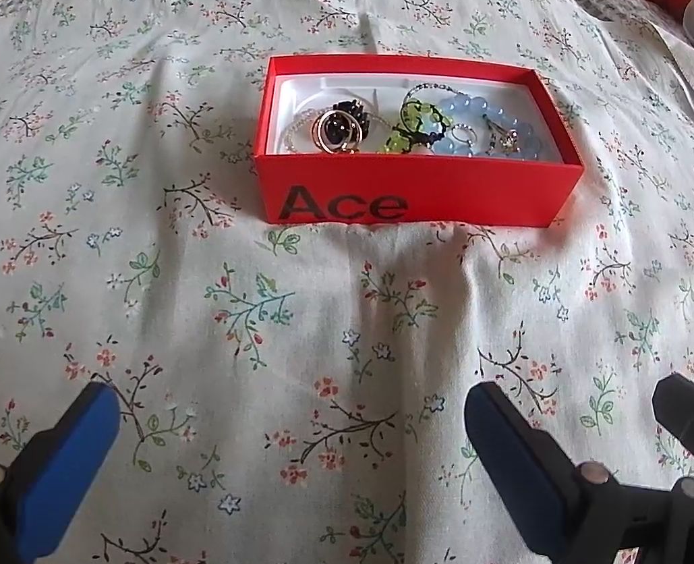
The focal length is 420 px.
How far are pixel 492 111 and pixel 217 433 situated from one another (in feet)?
0.776

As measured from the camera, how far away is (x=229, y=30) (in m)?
0.365

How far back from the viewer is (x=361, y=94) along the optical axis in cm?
24.6

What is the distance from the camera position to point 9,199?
226 mm

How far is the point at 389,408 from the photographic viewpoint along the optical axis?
19.3 cm

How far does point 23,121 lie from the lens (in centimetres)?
26.4

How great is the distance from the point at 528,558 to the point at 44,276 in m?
0.301

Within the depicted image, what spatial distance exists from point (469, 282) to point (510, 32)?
1.157 ft

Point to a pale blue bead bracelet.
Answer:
(493, 115)

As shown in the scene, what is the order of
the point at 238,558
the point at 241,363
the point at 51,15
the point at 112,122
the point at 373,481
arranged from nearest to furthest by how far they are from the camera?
the point at 238,558 < the point at 373,481 < the point at 241,363 < the point at 112,122 < the point at 51,15

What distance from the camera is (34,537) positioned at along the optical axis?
50 mm

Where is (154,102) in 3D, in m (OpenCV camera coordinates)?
(-0.145, -0.139, 0.273)

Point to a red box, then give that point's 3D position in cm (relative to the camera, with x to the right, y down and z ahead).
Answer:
(414, 197), at (3.7, -4.5, 21.9)

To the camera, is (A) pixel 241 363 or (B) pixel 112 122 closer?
(A) pixel 241 363

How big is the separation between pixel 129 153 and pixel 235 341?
0.542ft

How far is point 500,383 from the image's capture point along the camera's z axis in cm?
19.4

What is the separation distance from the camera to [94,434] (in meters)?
0.085

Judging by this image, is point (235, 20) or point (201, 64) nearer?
point (201, 64)

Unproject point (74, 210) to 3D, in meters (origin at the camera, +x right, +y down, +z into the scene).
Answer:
(-0.179, -0.048, 0.229)
